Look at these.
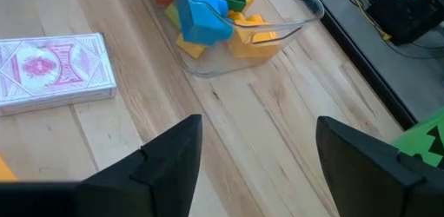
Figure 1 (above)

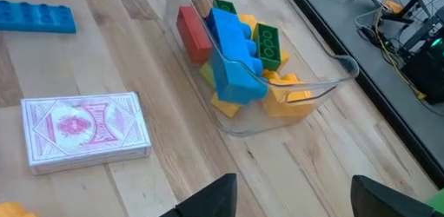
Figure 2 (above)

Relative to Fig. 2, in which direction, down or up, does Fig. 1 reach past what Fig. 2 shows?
Down.
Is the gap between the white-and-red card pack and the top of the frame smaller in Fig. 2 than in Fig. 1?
No.
